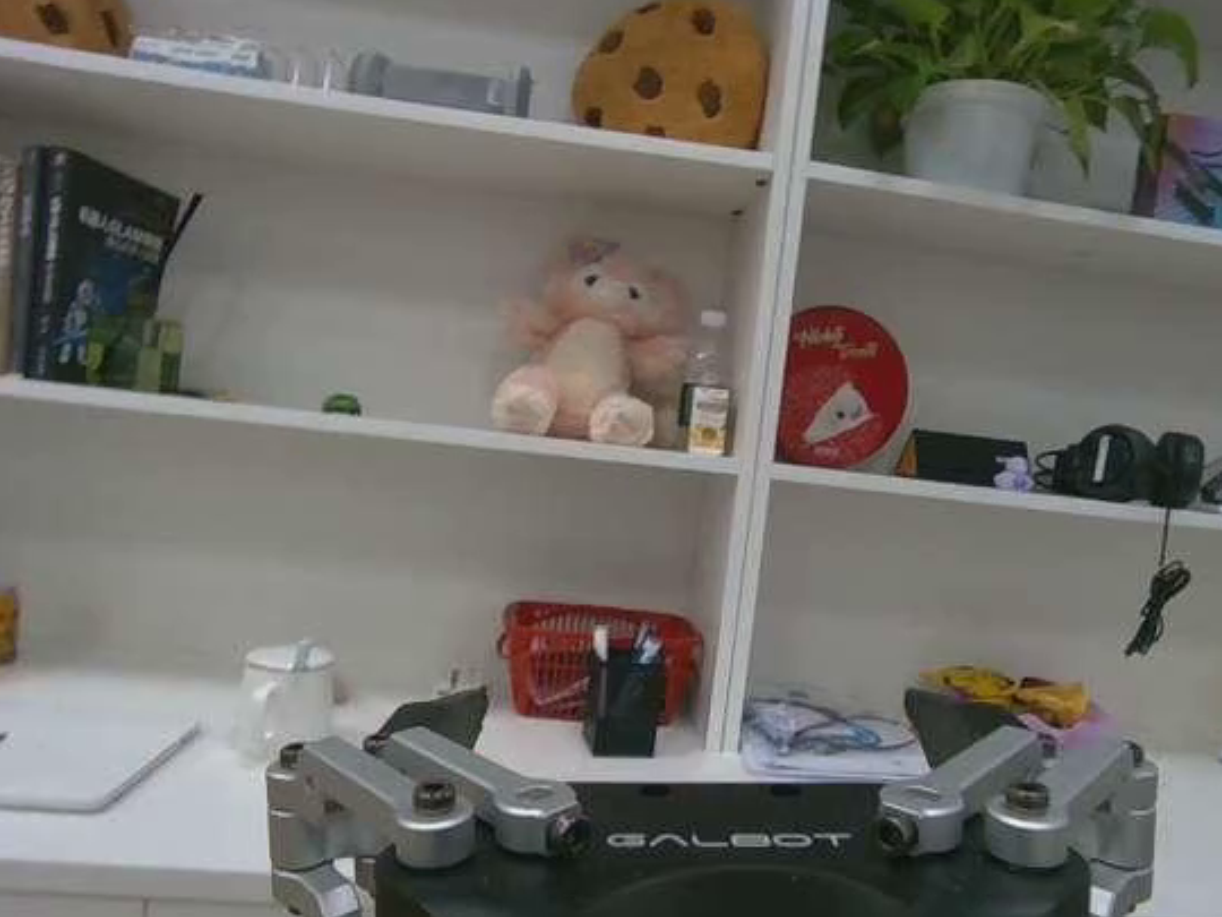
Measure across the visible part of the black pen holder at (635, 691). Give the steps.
Actual size ~ 8.7 cm
Edges: (587, 691), (664, 691)
Size in the image = 664 - 587 = 77 px
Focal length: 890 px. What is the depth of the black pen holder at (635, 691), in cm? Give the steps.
Depth = focal length * actual size / size in the image = 890 * 8.7 / 77 = 100.6 cm
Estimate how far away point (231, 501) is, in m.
1.197
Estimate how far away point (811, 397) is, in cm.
119.8
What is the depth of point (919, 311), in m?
1.281
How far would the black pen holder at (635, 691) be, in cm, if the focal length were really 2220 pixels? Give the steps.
Depth = focal length * actual size / size in the image = 2220 * 8.7 / 77 = 250.8 cm
